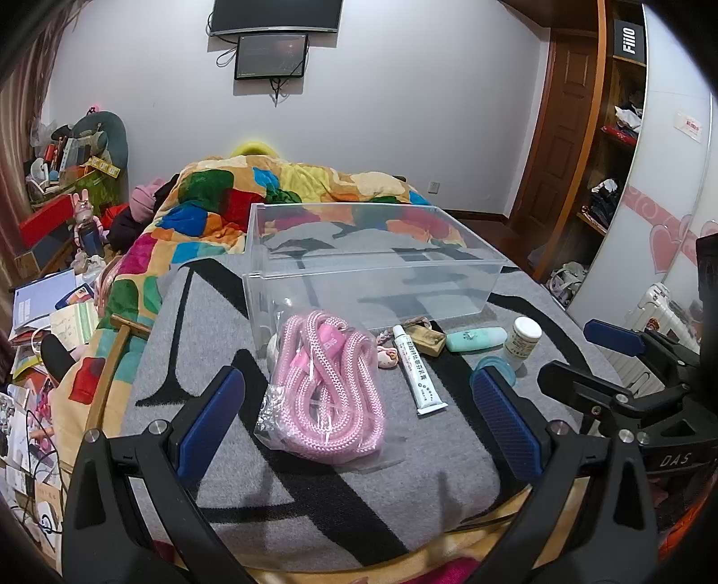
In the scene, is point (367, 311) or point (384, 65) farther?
point (384, 65)

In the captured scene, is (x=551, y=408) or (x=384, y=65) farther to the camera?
(x=384, y=65)

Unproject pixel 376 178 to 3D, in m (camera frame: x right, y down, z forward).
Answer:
(0.060, -0.395, 0.916)

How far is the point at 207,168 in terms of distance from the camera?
65.0 centimetres

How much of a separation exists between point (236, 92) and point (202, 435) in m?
1.759

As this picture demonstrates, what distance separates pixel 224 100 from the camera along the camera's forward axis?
1.181m

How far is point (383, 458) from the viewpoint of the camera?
158 millimetres

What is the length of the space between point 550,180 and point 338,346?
2388 mm

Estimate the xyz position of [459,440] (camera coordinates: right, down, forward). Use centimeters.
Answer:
(7.3, 11.0, 17.0)

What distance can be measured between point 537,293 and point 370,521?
369mm

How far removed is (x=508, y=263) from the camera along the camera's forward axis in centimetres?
41.2

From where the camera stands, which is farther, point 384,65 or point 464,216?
point 464,216

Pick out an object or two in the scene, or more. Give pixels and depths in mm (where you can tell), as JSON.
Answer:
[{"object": "small tan block", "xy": [426, 339], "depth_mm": 236}, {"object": "blue tape roll", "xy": [496, 364]}, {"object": "bagged pink rope", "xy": [326, 387]}, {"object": "mint tube", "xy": [476, 337], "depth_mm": 246}, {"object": "white jar", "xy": [521, 339], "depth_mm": 207}, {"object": "colourful quilt", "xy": [287, 198]}]

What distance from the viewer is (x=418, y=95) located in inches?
58.33

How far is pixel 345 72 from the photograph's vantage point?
1.284 m

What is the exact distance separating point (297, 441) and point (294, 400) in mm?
26

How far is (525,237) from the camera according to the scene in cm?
210.5

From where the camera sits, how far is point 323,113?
1.435 meters
